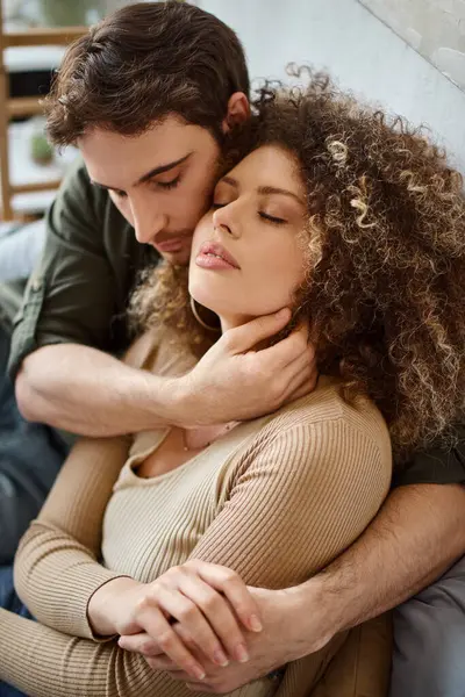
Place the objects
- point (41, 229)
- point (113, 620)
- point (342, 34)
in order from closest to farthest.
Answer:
point (113, 620) < point (342, 34) < point (41, 229)

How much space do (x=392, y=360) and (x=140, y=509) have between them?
469mm

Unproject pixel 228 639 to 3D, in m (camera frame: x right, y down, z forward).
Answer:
(0.00, 0.34, 0.89)

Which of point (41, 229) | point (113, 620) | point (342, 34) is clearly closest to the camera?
point (113, 620)

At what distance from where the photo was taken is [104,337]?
1658 millimetres

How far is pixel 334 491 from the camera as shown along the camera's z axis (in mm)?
994

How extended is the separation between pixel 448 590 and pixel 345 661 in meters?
0.19

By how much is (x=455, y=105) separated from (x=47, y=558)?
3.37 ft

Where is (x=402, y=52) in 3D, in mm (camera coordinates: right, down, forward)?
(312, -542, 1401)

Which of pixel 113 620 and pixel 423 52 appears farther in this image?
pixel 423 52

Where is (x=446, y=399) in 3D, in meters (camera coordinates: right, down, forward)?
(0.33, 0.08, 1.19)

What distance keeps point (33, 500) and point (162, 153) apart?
29.0 inches

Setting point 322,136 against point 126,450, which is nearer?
point 322,136

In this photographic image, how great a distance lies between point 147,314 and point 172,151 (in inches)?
15.6

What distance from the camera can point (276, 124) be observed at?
50.2 inches

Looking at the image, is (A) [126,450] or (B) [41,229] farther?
(B) [41,229]

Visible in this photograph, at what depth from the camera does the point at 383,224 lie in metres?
1.14

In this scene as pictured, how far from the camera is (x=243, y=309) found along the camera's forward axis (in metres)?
1.16

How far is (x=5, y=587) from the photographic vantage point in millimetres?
1374

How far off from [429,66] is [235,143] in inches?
14.5

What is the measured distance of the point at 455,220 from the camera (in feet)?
3.85

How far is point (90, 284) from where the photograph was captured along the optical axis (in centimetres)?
159

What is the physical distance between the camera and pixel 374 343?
3.98ft
